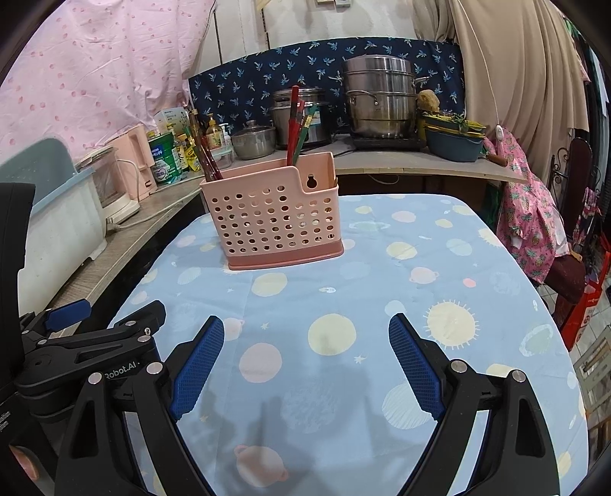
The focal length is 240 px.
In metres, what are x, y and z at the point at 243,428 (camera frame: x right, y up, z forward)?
(-0.059, -0.159, 0.171)

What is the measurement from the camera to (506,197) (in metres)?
0.64

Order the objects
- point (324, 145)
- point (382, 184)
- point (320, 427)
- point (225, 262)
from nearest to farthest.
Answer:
1. point (320, 427)
2. point (225, 262)
3. point (382, 184)
4. point (324, 145)

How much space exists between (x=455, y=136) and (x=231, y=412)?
861 millimetres

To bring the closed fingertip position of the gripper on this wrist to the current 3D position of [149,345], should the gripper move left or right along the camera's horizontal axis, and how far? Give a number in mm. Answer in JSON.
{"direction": "left", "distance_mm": 76}

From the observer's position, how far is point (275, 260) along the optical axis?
0.35 m

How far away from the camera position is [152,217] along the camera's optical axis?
0.46 meters

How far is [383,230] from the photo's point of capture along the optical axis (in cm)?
39.7

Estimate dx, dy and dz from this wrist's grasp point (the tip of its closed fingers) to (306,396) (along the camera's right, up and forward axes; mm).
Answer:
(-2, -95, 64)

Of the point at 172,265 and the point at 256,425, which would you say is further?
the point at 172,265

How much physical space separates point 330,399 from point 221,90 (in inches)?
54.23

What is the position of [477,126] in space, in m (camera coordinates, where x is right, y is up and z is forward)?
(0.558, 0.425, 0.538)

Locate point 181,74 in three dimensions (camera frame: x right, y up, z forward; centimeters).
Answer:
(-64.3, 93.2, 81.1)

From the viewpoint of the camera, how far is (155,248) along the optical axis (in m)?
0.49

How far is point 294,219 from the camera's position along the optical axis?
320 millimetres

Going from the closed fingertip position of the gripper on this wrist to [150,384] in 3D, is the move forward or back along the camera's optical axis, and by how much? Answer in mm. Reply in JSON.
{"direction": "back", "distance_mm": 71}

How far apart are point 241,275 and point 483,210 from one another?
909 mm

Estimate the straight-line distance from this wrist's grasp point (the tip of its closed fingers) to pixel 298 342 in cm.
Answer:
13.0

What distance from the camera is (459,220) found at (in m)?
0.39

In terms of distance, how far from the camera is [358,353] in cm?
22.4

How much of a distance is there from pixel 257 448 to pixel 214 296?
0.723ft

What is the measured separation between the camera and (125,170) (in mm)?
535

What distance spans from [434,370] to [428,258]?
286mm

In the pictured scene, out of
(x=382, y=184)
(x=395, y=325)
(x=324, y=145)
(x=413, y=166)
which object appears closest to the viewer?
(x=395, y=325)

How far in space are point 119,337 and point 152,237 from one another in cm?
48.3

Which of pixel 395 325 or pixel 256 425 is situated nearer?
pixel 395 325

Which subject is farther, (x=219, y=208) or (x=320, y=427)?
(x=219, y=208)
